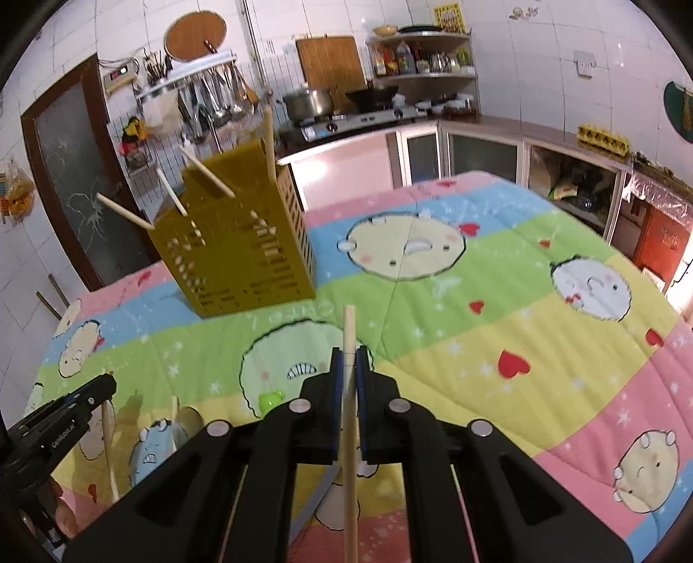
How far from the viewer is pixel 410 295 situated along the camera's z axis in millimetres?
250

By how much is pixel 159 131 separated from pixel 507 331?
158.1 cm

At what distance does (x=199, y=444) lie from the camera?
5.3cm

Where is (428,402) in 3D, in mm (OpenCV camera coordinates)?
(57, 83, 169)

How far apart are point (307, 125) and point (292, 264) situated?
1146mm

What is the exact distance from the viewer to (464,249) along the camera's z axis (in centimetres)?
27.9

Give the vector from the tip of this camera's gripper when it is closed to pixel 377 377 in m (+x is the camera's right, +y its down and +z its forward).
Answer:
(0.010, -0.002, -0.034)

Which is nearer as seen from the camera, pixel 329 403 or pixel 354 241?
pixel 329 403

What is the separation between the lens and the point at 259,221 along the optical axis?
8.99 inches

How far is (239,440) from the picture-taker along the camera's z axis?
6.3cm

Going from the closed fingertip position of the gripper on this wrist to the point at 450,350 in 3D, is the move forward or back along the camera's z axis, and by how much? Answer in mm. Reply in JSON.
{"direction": "forward", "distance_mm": 65}

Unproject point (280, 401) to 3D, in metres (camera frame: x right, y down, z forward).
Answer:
(-0.053, 0.091, 0.190)

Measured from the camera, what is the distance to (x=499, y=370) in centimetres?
16.8

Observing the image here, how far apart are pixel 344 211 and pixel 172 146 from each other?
138.6 centimetres

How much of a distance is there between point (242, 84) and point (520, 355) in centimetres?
167.9

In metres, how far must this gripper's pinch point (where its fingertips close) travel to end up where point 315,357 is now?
0.098

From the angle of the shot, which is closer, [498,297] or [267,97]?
[498,297]

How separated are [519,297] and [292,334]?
21.6cm

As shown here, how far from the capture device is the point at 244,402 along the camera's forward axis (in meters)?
0.195

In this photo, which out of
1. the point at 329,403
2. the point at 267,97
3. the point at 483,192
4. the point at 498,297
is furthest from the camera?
the point at 267,97

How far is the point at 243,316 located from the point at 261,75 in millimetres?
1582

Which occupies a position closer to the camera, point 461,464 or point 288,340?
point 461,464

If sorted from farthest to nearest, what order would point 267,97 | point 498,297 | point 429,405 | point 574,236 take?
point 267,97
point 574,236
point 498,297
point 429,405

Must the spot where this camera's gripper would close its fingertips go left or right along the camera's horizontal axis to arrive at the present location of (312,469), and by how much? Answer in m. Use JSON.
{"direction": "left", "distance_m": 0.025}

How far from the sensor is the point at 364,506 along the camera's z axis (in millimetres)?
122

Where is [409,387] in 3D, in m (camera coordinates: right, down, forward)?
(0.045, 0.076, 0.182)

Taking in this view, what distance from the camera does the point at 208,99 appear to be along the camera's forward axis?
1041mm
